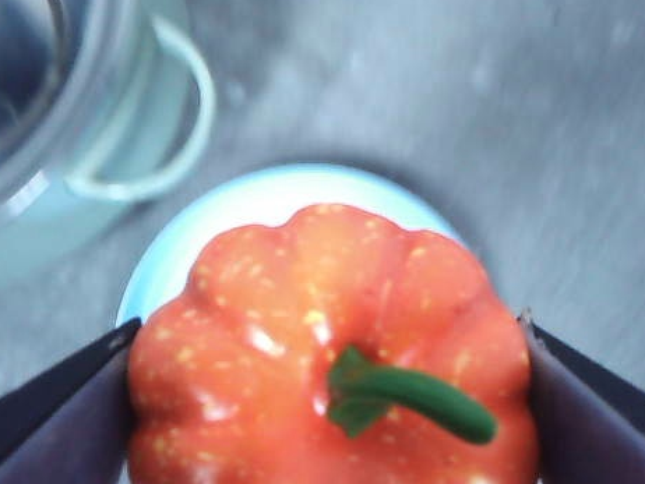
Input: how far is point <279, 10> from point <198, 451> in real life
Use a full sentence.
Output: Measured in 3D, the distance from point <198, 451> to point <279, 10> is 30.8 cm.
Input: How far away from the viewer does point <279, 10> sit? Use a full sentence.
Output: Looking through the camera, point <279, 10> is about 36.2 cm away.
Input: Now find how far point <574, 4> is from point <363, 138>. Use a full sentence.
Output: Going straight from point <363, 138> to point <574, 4> covers 15.5 cm.
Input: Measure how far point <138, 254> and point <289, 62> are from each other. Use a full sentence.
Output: The segment joining point <138, 254> and point <289, 62> has a length of 14.0 cm.
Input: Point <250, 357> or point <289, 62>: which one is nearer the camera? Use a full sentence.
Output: Looking at point <250, 357> and point <289, 62>, what sits nearer the lens is point <250, 357>.
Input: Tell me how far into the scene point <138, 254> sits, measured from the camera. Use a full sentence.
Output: Relative to the camera, point <138, 254> sits at a depth of 35.5 cm.
